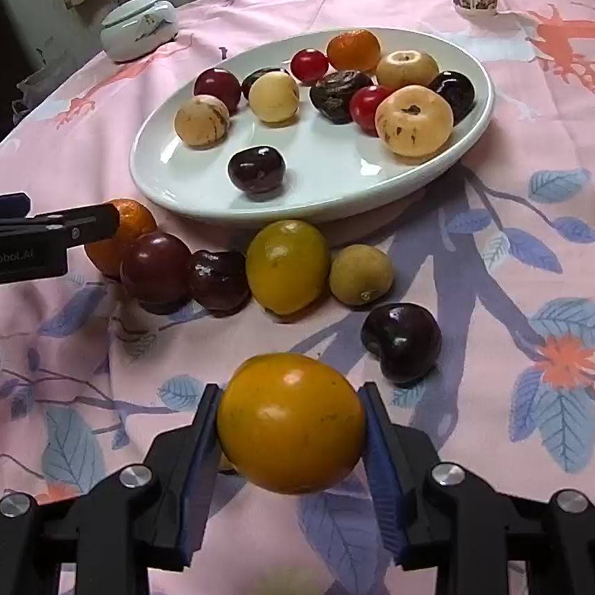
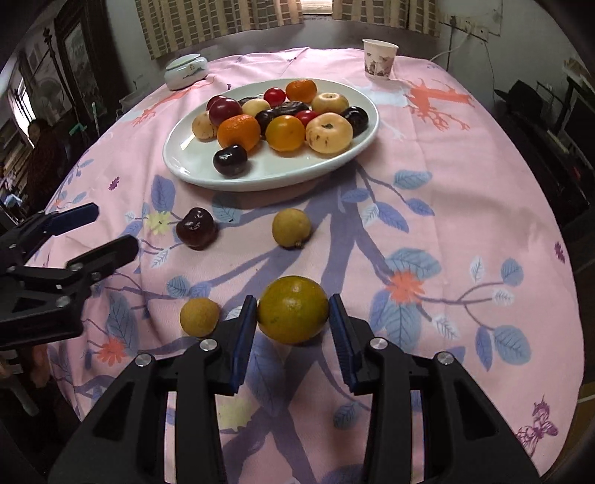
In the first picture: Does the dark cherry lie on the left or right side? right
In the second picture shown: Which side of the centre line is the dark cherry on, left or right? left
